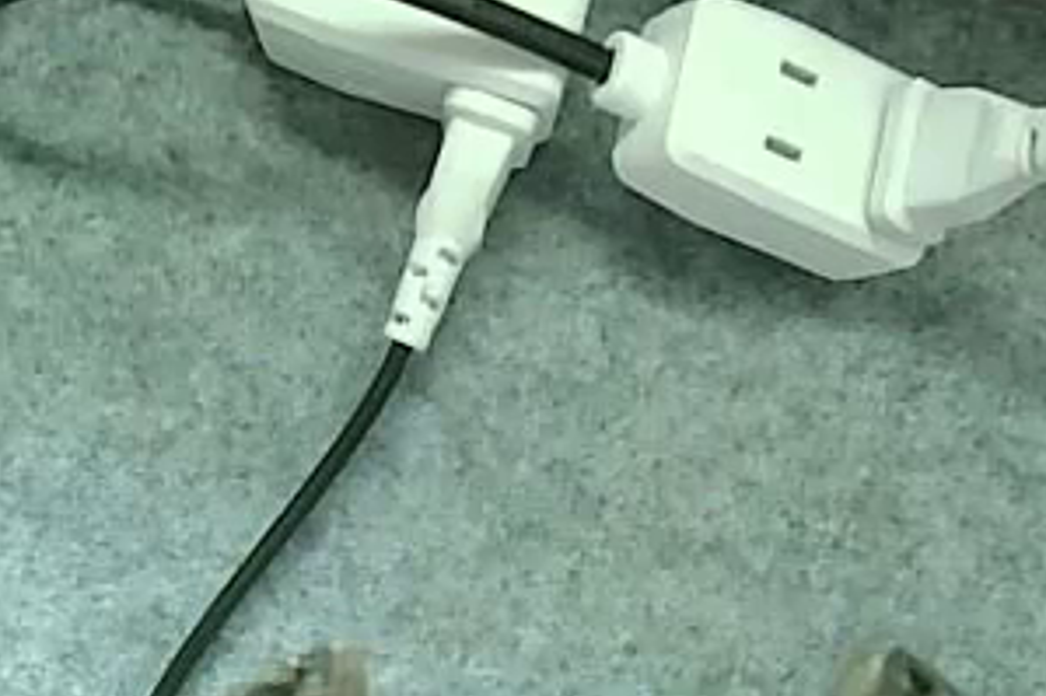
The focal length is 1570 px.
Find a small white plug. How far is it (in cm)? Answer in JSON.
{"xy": [778, 138], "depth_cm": 22.9}
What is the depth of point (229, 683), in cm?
23.5
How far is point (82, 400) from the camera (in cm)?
24.1
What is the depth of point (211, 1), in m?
0.256
